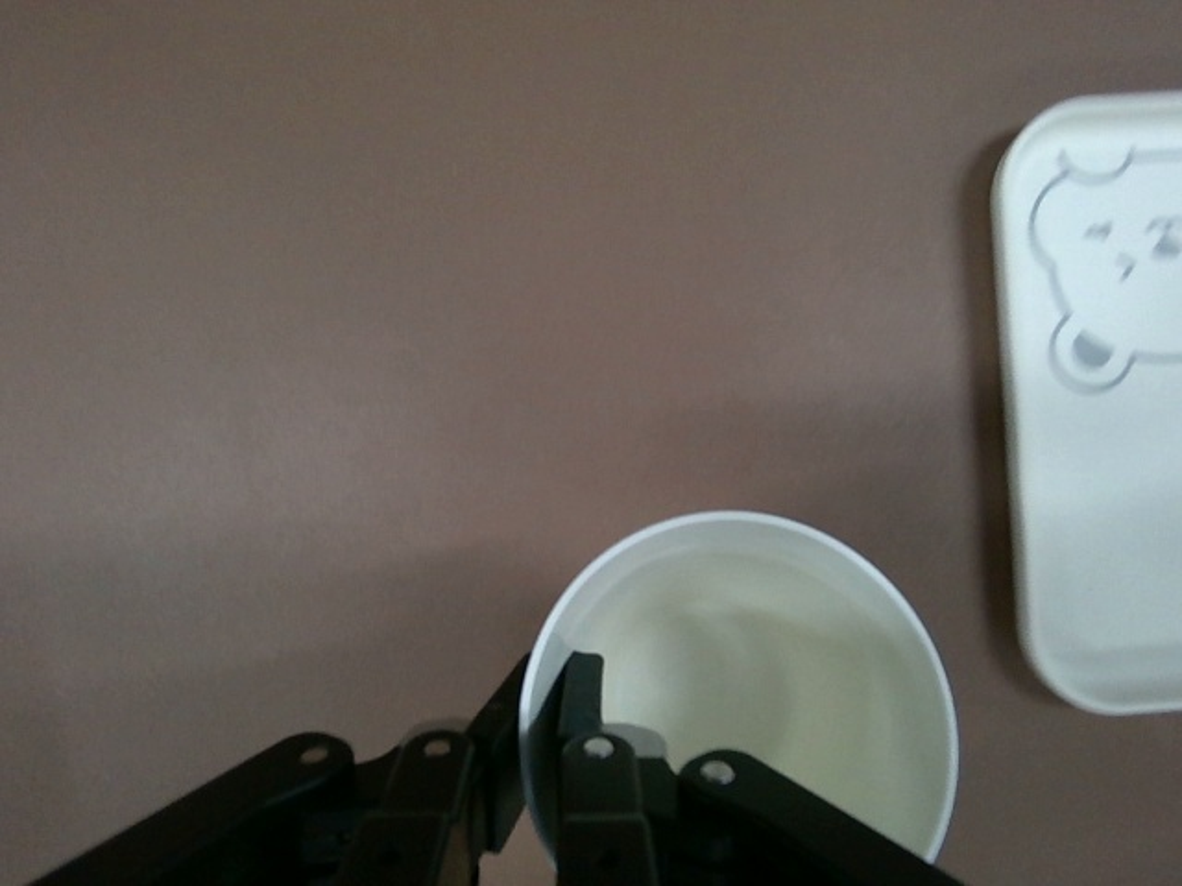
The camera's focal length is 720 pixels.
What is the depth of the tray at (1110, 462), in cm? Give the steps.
Physical span ≈ 22.1 cm
Edge pixels: (1086, 98), (1086, 709)
Span in the image = 709 - 98 = 611 px
Depth = focal length * physical span / span in the image = 720 * 22.1 / 611 = 26.0 cm
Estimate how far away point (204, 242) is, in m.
0.263
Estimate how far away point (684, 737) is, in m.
0.207
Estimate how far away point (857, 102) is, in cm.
26.9
